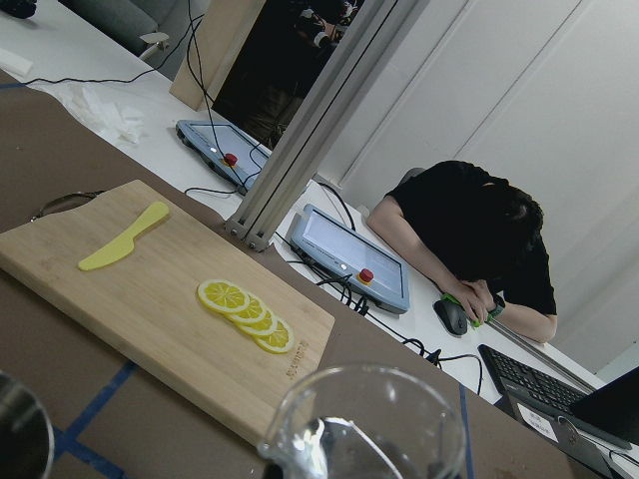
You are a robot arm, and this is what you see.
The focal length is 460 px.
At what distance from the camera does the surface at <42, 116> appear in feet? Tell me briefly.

Around 2.1 ft.

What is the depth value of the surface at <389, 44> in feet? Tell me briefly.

I'd say 1.8 ft.

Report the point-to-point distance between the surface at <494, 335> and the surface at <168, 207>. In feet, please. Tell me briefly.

Around 3.1 ft.

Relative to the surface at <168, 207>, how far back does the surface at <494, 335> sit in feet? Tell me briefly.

Something like 2.0 ft.

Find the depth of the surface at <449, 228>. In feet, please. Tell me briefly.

Depth: 4.2 ft.

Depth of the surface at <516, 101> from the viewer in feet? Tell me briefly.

Roughly 7.5 ft.

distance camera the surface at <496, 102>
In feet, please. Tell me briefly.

About 7.6 ft from the camera.

